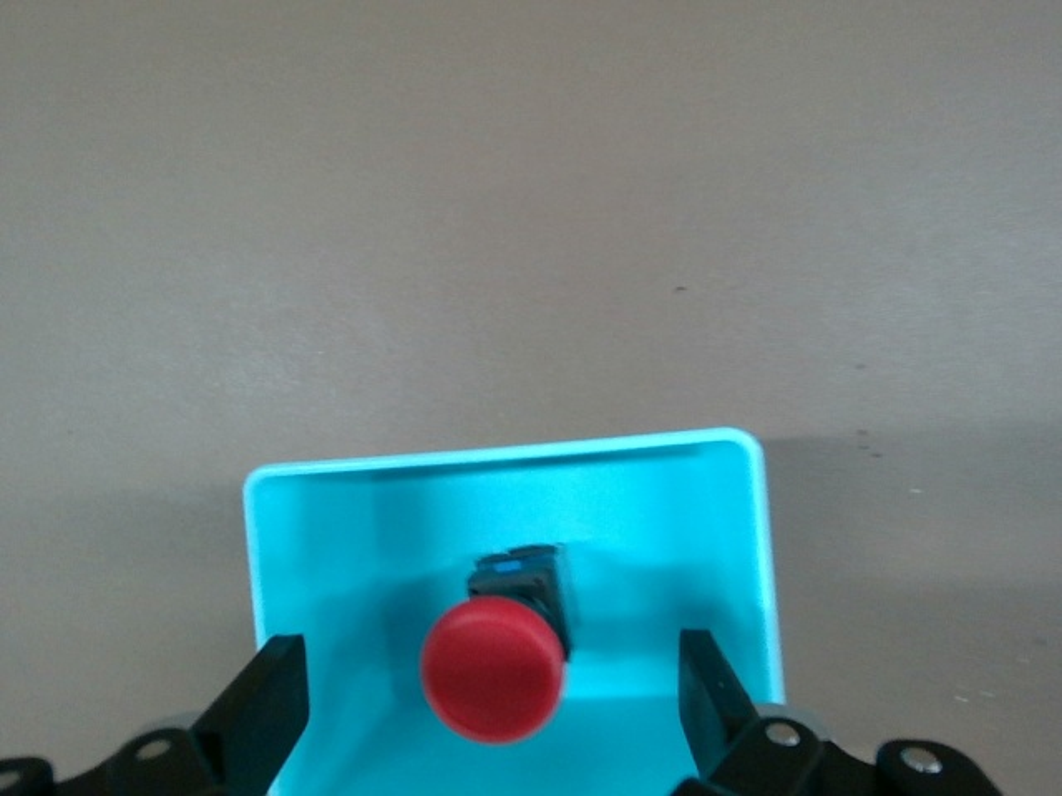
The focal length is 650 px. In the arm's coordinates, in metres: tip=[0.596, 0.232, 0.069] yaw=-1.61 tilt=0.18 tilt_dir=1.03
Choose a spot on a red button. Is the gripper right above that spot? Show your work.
Red button: at (492, 659)
Where the gripper would land: (495, 648)
Offset right in the image ≈ -0.001 m
Offset up in the image ≈ -0.002 m
Image right, in the arm's axes = (cos(yaw), sin(yaw)) = (cos(-1.61), sin(-1.61)) = (-0.039, -0.999)
Image up, in the arm's axes = (-sin(yaw), cos(yaw)) = (0.999, -0.039)
Move = offset right · image right + offset up · image up = -0.001 · (-0.039, -0.999) + (-0.002) · (0.999, -0.039) = (-0.002, 0.001) m
Goal = tip + move = (0.596, 0.232) + (-0.002, 0.001) = (0.594, 0.233) m
Length of the move = √((-0.002)² + 0.001²) = 0.002 m
Lined up (within 0.02 m)? 0.002 < 0.02, so yes
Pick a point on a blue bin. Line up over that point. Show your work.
Blue bin: at (362, 546)
Where the gripper would land: (495, 648)
Offset right in the image ≈ -0.061 m
Offset up in the image ≈ 0.014 m
Image right, in the arm's axes = (cos(yaw), sin(yaw)) = (cos(-1.61), sin(-1.61)) = (-0.039, -0.999)
Image up, in the arm's axes = (-sin(yaw), cos(yaw)) = (0.999, -0.039)
Move = offset right · image right + offset up · image up = -0.061 · (-0.039, -0.999) + 0.014 · (0.999, -0.039) = (0.016, 0.060) m
Goal = tip + move = (0.596, 0.232) + (0.016, 0.060) = (0.612, 0.292) m
Length of the move = √(0.016² + 0.060²) = 0.062 m
Lined up before the move (within 0.02 m)? 0.062 ≥ 0.02, so no
